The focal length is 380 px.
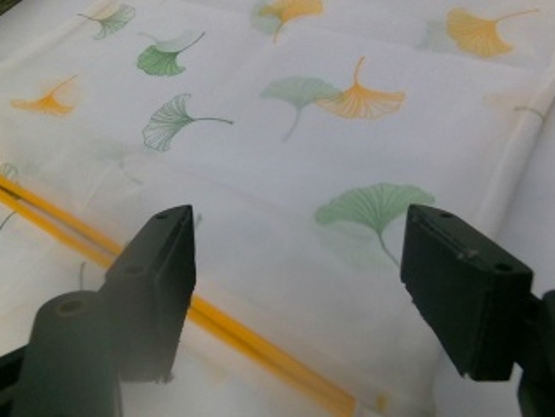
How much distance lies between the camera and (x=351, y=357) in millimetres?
156

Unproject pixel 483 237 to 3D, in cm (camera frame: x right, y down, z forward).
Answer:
(4.5, 0.6, 8.3)

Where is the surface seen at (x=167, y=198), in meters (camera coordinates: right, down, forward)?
(-0.064, -0.006, 0.219)

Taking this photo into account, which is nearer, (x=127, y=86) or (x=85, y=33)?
(x=127, y=86)

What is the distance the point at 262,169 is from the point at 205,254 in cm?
6.1

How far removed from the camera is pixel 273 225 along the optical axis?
7.81 inches

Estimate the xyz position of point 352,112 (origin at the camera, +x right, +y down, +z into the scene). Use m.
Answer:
(0.047, -0.060, 0.236)

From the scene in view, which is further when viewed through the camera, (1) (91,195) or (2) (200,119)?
(2) (200,119)

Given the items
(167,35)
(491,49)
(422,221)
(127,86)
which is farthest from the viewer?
(167,35)

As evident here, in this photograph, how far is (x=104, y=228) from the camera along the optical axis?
0.213m

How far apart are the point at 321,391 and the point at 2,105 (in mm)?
325

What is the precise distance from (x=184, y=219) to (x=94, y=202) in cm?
15.8

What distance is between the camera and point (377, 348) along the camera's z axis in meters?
0.156

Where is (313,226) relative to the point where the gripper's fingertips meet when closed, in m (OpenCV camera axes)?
(0.012, 0.003, 0.081)

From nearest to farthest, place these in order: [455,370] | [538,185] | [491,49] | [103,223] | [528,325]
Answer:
[528,325], [455,370], [538,185], [103,223], [491,49]

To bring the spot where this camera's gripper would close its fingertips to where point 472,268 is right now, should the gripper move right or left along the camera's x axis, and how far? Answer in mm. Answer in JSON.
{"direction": "right", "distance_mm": 32}

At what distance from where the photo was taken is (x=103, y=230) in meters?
0.213

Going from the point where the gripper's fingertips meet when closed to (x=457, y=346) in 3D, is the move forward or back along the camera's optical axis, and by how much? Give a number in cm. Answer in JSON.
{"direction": "back", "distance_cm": 3.4}

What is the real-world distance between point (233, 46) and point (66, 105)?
0.454ft

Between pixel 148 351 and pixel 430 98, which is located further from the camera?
pixel 430 98

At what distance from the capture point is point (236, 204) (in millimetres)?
209

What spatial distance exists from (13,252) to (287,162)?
0.168 metres

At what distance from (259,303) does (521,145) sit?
161 mm

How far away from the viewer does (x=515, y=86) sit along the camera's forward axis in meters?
0.227

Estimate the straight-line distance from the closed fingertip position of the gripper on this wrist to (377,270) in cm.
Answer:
7.9

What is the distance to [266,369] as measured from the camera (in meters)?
0.158

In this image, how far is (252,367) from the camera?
0.521 ft
